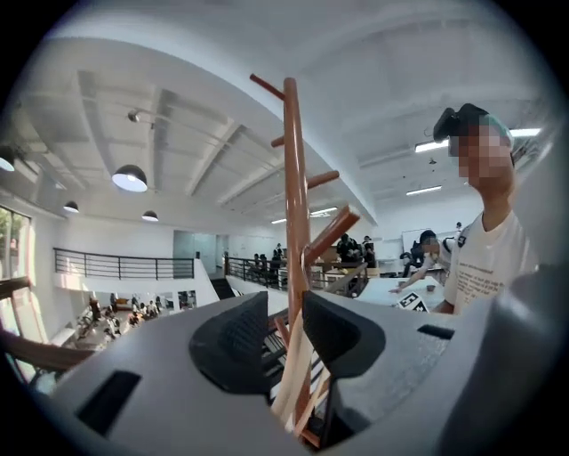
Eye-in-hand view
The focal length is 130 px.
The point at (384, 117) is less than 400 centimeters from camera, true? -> yes
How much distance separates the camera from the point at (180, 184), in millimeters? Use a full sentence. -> The point at (180, 184) sits 4345 millimeters from the camera.
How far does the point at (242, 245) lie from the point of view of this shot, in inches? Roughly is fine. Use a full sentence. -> Seen from the camera, the point at (242, 245) lies at a depth of 279 inches.
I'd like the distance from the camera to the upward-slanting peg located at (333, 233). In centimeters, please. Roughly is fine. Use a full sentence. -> The camera is separated from the upward-slanting peg located at (333, 233) by 12 centimeters.
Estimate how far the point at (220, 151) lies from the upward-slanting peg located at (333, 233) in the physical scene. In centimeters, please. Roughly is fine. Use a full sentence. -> From the upward-slanting peg located at (333, 233) to the point at (220, 151) it is 397 centimeters.
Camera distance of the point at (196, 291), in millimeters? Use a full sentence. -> The point at (196, 291) sits 4511 millimeters from the camera.
